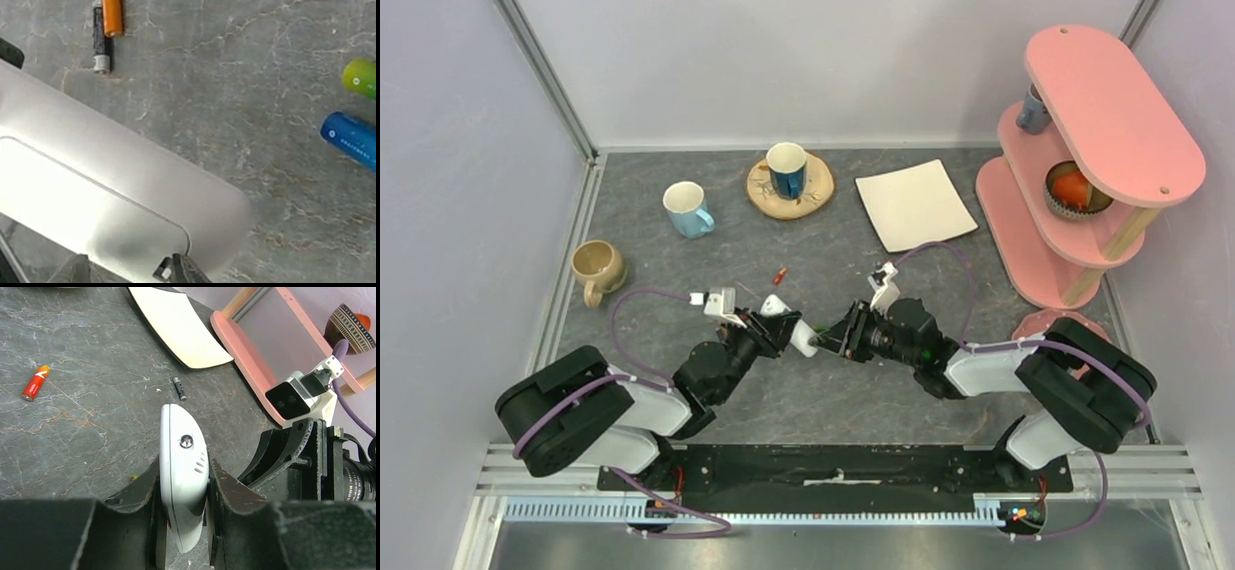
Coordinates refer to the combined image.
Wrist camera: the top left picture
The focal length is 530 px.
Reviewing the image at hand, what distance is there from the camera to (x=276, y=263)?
0.205 m

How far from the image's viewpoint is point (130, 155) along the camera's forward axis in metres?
0.141

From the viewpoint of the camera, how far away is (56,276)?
11.9 centimetres

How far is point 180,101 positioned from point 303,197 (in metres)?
0.088

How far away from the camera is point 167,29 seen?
27.2 centimetres

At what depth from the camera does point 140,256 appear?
14.4cm

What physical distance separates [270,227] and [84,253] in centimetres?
8.6

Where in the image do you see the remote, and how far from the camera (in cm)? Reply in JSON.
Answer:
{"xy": [29, 139], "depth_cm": 13.6}

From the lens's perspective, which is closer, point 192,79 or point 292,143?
point 292,143

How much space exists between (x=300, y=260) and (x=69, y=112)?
10.4 centimetres

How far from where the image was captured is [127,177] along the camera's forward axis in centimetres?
13.8

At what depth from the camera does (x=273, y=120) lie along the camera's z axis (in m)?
0.211

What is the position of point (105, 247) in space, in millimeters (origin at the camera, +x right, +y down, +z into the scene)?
(-23, 29, 145)

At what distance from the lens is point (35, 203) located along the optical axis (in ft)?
0.468

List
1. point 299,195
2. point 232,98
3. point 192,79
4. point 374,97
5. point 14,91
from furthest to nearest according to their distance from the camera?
point 192,79
point 232,98
point 299,195
point 374,97
point 14,91

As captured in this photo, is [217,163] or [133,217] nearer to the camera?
[133,217]

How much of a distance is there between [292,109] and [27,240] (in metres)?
0.287

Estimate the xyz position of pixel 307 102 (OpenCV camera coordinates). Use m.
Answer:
(0.042, -0.013, 0.199)
